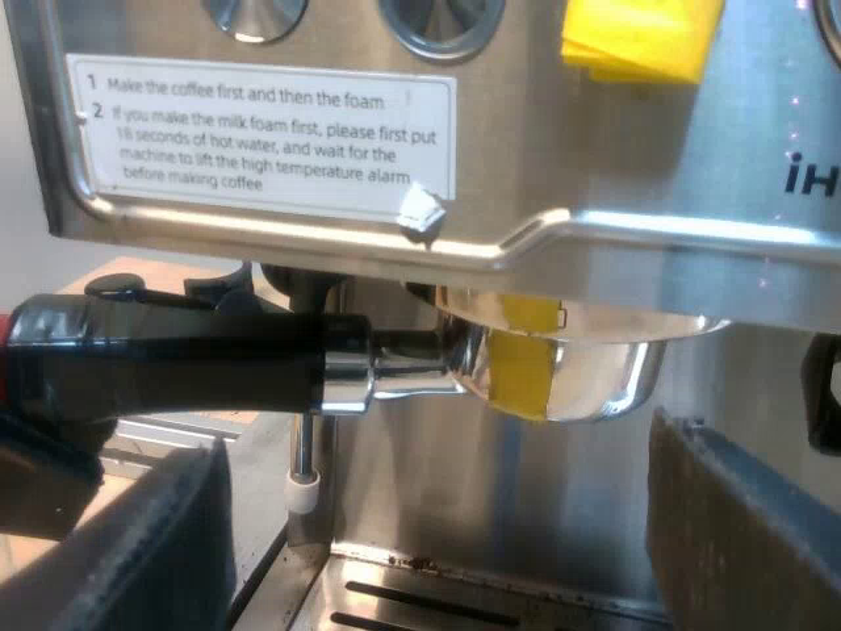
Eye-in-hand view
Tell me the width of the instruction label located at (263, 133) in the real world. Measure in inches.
1.0 inches
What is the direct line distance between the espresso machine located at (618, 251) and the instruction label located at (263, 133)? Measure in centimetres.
6.6 centimetres
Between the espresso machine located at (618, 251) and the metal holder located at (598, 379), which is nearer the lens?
the espresso machine
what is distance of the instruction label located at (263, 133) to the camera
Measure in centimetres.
14.5 centimetres
